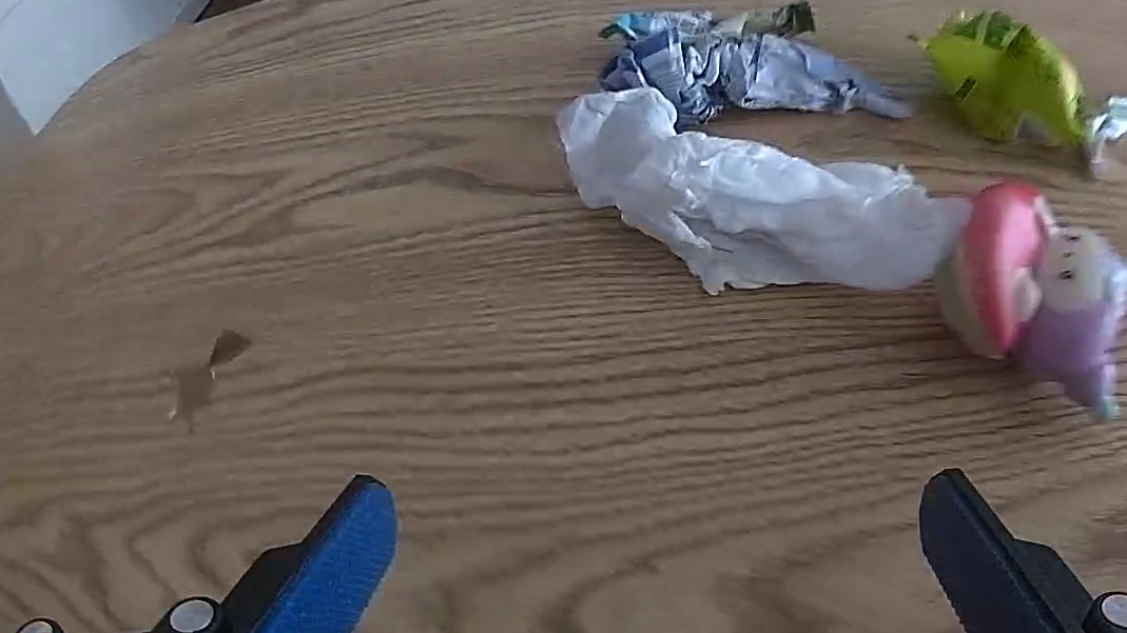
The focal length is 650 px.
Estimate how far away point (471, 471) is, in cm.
17.3
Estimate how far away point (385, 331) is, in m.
0.200
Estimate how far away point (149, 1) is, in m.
1.002
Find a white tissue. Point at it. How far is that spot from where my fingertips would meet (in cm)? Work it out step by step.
Where the fingertips would meet: at (648, 466), depth ~ 13.1 cm
White tissue: at (751, 215), depth ~ 19.2 cm
Forward = object depth - fingertip depth = 19.2 - 13.1 = 6.1 cm
Right of the fingertips ~ 3.0 cm
Down from the fingertips ~ -5.9 cm
Total distance = sqrt(forward**2 + right**2 + down**2) = sqrt(6.1**2 + 3.0**2 + (-5.9)**2) = 9.0 cm
